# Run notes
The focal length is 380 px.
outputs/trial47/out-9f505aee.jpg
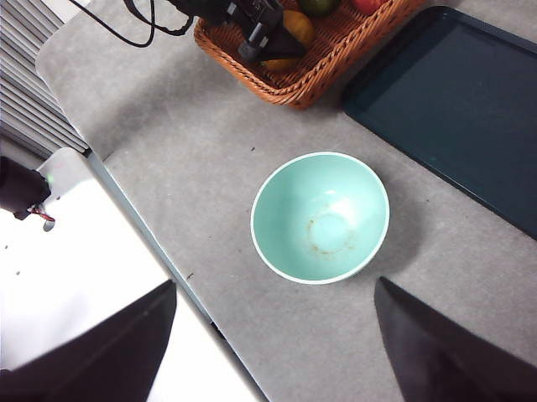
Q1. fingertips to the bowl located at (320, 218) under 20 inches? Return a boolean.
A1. true

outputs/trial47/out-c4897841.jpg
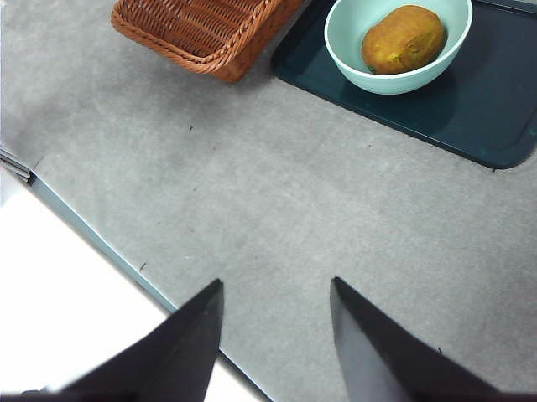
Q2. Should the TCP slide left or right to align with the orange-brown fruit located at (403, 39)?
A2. right

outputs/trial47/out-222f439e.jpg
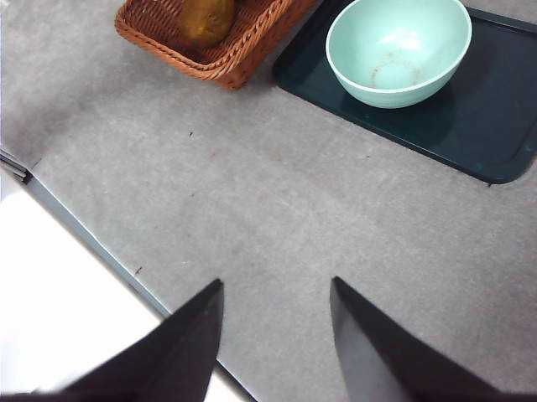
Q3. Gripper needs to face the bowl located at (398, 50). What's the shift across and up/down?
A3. right: 4.9 inches / up: 2.9 inches

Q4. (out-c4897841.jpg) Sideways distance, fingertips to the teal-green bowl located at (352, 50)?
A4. right: 3.0 inches

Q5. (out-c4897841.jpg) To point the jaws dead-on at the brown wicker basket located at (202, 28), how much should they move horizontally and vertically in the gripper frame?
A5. left: 3.5 inches / up: 3.9 inches

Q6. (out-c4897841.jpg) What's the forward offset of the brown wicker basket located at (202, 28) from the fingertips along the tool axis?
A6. about 15.8 inches

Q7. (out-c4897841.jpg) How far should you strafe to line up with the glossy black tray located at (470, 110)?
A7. right: 6.7 inches

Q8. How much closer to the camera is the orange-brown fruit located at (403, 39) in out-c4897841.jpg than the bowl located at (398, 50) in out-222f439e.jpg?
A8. 2.3 inches

